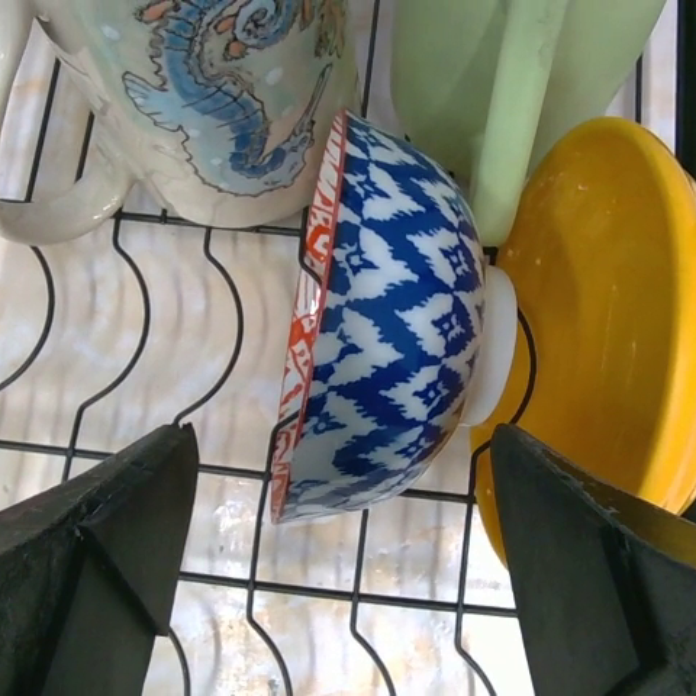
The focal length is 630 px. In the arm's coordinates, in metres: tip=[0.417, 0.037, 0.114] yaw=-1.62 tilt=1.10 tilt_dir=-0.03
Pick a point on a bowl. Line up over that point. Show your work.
Bowl: at (399, 337)
Going straight down, the gripper lands at: (338, 438)
Error right in the picture ~ 0.014 m
Error up in the picture ~ 0.019 m
Picture right, in the arm's axes = (cos(yaw), sin(yaw)) = (cos(-1.62), sin(-1.62)) = (-0.049, -0.999)
Picture up, in the arm's axes = (-sin(yaw), cos(yaw)) = (0.999, -0.049)
Move = error right * picture right + error up * picture up = 0.014 * (-0.049, -0.999) + 0.019 * (0.999, -0.049) = (0.018, -0.015) m
Goal = tip + move = (0.417, 0.037) + (0.018, -0.015) = (0.435, 0.022) m
Distance to move = sqrt(0.018**2 + (-0.015)**2) = 0.023 m
Lined up already (within 0.02 m)? 0.023 >= 0.02, so no
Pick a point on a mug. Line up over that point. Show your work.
Mug: at (212, 79)
Going straight down, the gripper lands at: (338, 438)
Error right in the picture ~ -0.031 m
Error up in the picture ~ 0.086 m
Picture right, in the arm's axes = (cos(yaw), sin(yaw)) = (cos(-1.62), sin(-1.62)) = (-0.049, -0.999)
Picture up, in the arm's axes = (-sin(yaw), cos(yaw)) = (0.999, -0.049)
Move = error right * picture right + error up * picture up = -0.031 * (-0.049, -0.999) + 0.086 * (0.999, -0.049) = (0.087, 0.027) m
Goal = tip + move = (0.417, 0.037) + (0.087, 0.027) = (0.504, 0.064) m
Distance to move = sqrt(0.087**2 + 0.027**2) = 0.091 m
Lined up already (within 0.02 m)? 0.091 >= 0.02, so no
